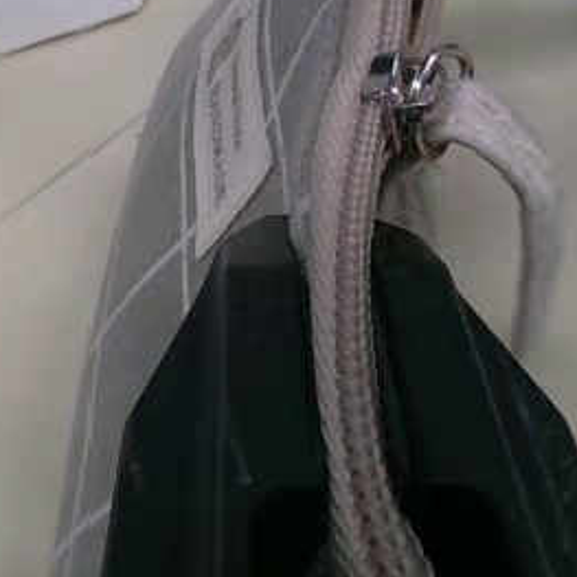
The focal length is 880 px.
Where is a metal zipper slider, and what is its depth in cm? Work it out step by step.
Position in the image: (409, 77)
Edge pixels: (388, 145), (430, 48)
Apparent size = √((430 - 388)² + (145 - 48)²) = 106 px
Physical size ≈ 1.1 cm
Depth = focal length · physical size / apparent size = 880 · 1.1 / 106 = 9.1 cm
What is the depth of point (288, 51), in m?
0.128
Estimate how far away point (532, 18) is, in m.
0.267
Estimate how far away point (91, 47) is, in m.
0.400
